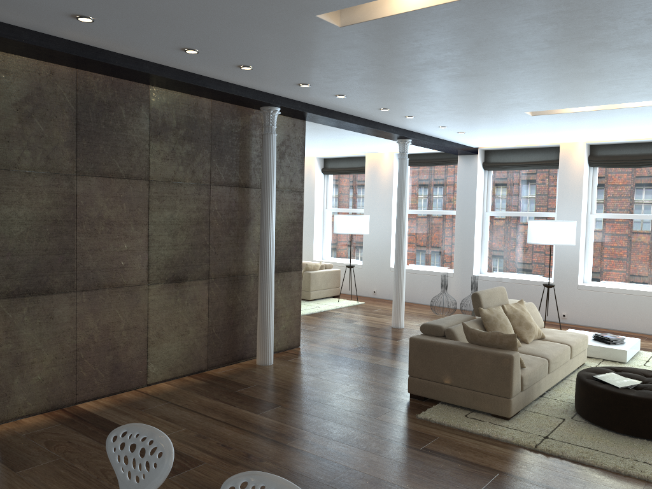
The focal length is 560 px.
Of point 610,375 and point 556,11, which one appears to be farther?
point 610,375

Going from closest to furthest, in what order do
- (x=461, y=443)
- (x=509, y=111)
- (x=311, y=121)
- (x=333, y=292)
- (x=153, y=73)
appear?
(x=461, y=443) → (x=153, y=73) → (x=509, y=111) → (x=311, y=121) → (x=333, y=292)

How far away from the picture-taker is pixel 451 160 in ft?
35.8

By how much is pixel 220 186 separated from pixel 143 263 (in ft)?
4.04

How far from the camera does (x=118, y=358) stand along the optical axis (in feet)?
17.2

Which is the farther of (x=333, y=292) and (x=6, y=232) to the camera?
(x=333, y=292)

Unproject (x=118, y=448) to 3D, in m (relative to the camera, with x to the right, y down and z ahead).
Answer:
(-0.85, 0.84, 2.33)

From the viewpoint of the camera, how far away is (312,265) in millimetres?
11145

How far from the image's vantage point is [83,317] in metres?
4.95

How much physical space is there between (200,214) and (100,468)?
9.24ft

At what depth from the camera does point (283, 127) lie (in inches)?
269

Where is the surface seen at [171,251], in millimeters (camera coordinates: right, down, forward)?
(-1545, 73, 5651)

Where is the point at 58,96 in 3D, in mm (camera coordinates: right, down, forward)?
(-2218, -1226, 4678)

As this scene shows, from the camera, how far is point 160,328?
5.59 m

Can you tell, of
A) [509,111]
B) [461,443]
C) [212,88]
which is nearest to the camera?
[461,443]

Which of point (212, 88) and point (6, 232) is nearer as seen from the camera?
point (6, 232)

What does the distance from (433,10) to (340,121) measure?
3.63m

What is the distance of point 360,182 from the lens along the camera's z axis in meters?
12.4

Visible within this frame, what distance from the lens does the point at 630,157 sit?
900cm

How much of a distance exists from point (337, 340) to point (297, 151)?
262 cm

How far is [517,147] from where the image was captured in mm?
9988

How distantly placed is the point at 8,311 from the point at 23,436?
0.97m

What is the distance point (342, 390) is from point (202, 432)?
1601 millimetres
